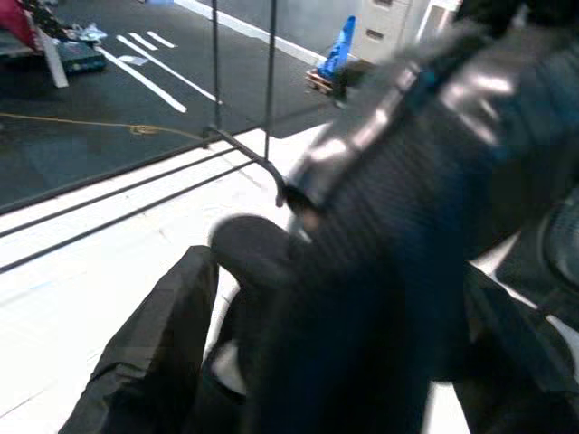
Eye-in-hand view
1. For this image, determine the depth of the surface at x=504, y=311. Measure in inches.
3.0 in.
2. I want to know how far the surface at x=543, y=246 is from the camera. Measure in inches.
34.0 in.
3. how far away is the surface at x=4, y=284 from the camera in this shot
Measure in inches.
35.4 in.
